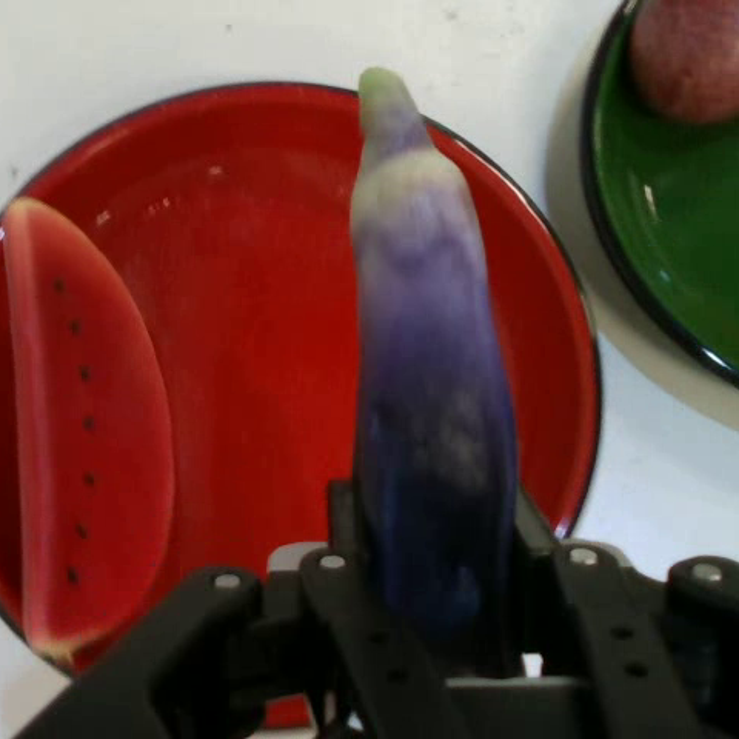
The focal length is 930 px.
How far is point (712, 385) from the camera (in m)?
0.357
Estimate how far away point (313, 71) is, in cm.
40.3
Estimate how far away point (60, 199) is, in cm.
36.8
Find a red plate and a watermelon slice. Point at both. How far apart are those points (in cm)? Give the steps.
Red plate: pixel (211, 193), depth ≈ 38.7 cm
Watermelon slice: pixel (94, 424), depth ≈ 30.8 cm
Offset across the image ≈ 9.8 cm
Depth offset = 38.7 − 30.8 = 7.9 cm
Total distance = √(offset across the image² + depth offset²) = √(9.8² + 7.9²) = 12.6 cm
